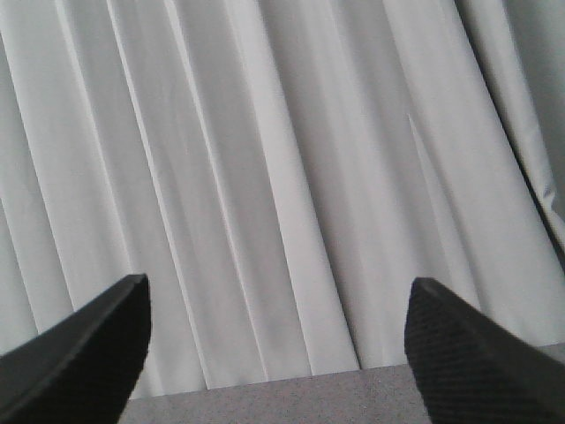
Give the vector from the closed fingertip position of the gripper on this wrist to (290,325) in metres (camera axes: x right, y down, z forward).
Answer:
(0.018, 0.226, 0.745)

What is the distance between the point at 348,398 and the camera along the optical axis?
0.732 metres

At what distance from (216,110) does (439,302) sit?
2.491ft

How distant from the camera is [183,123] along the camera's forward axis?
33.66 inches

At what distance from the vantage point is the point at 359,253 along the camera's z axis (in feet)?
2.676

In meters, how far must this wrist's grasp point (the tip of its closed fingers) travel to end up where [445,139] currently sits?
0.657

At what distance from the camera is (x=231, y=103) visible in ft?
2.679

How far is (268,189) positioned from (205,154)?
14.4cm

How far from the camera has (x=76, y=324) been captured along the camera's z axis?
0.089 metres

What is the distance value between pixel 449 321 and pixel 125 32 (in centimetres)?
89.2

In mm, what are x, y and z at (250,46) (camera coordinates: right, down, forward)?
(-55, -262, 764)

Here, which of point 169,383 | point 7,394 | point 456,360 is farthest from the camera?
point 169,383

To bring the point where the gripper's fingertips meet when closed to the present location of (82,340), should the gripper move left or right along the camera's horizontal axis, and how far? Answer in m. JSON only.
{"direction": "left", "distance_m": 0.037}

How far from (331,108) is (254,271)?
353 mm

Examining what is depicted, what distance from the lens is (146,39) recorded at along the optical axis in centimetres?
84.4

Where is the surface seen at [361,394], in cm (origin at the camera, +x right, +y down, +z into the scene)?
(13.3, 33.1, 73.2)

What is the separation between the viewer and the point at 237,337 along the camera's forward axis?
90.7 centimetres

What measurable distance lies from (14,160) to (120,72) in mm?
324

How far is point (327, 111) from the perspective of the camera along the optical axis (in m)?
0.762

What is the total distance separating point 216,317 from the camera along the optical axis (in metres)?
0.914

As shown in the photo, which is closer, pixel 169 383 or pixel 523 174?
pixel 523 174

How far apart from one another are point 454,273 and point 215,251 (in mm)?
453

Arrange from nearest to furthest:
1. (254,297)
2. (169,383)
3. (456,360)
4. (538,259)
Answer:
1. (456,360)
2. (538,259)
3. (254,297)
4. (169,383)

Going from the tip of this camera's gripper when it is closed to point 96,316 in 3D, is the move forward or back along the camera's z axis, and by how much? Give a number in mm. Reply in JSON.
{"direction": "back", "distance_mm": 29}

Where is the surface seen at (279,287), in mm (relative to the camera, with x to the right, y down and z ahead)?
(-5, 181, 868)

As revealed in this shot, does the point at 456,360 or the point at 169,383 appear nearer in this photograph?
the point at 456,360

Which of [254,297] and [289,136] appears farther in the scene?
[254,297]
